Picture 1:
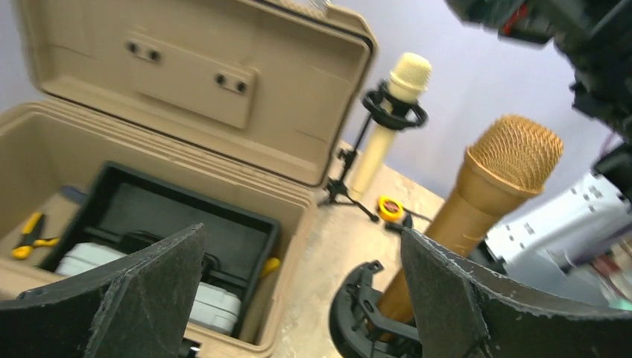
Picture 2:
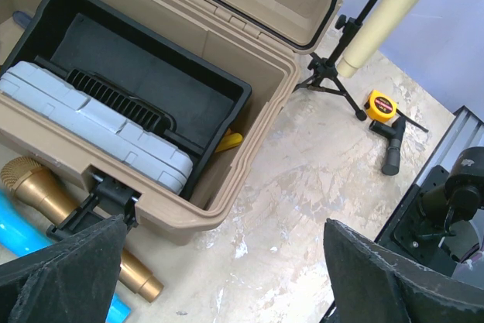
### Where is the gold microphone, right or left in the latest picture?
left

